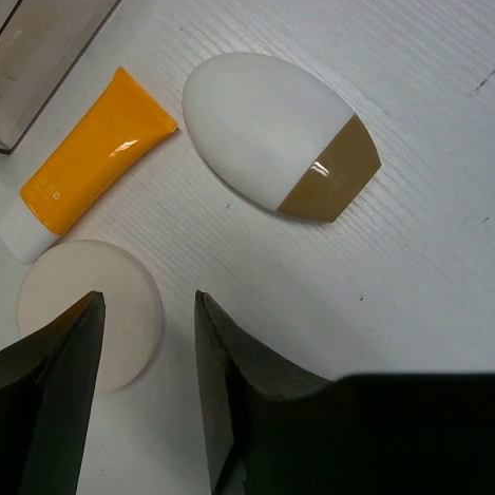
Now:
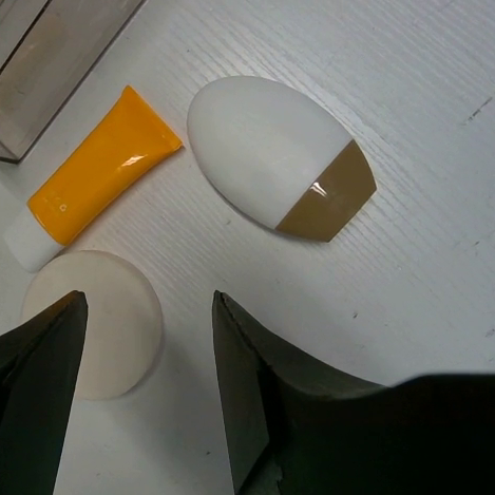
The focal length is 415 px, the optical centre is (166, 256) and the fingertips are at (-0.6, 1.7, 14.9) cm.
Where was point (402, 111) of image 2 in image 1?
[406, 84]
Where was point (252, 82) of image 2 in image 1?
[249, 59]
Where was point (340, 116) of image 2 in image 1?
[341, 91]
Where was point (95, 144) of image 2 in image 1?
[87, 129]
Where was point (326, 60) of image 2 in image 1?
[325, 34]
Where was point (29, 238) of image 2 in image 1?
[22, 228]
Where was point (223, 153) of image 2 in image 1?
[220, 133]
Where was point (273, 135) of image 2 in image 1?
[272, 113]
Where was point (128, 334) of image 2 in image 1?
[128, 325]
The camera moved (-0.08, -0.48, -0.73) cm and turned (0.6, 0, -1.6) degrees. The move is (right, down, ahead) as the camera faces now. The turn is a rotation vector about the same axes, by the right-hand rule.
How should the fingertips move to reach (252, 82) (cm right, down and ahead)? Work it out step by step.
In image 1: (249, 59)
Lens distortion: small, but the point shifts too little to triangulate reliably
Estimated depth ~ 20.4 cm
Right of the camera = (x - centre x) * depth / focal length = (252 - 166) * 20.4 / 415 = 4.2 cm
Down from the camera = (y - centre y) * depth / focal length = (82 - 256) * 20.4 / 415 = -8.6 cm
Offset = (right, down, depth) - fingertips = (4.2, -8.6, 20.4) - (-0.6, 1.7, 14.9) = (4.8, -10.3, 5.5) cm
Between the fingers? no
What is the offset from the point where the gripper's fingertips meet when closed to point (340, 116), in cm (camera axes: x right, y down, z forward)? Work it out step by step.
In image 1: (341, 91)
Lens distortion: small
Without the rotation = (341, 91) rotated by (-0.6, 0, 1.6) degrees = (345, 101)
Shift in y = 101 - 116 = -15 px
Pixels from centre = 101 - 256 = -155 px
Depth = (focal length * move down - pixels from centre * move ahead) / shift = (415 * (-0.48) - (-155) * (-0.73)) / (-15) = (-199.2 - 113.15) / (-15) = -312.35 / (-15) = 20.8 cm
Right of the camera = (x - centre x) * depth / focal length = (340 - 166) * 20.8 / 415 = 8.7 cm
Down from the camera = (y - centre y) * depth / focal length = (116 - 256) * 20.8 / 415 = -7.0 cm
Offset = (right, down, depth) - fingertips = (8.7, -7.0, 20.8) - (-0.6, 1.7, 14.9) = (9.3, -8.7, 5.9) cm
Between the fingers? no
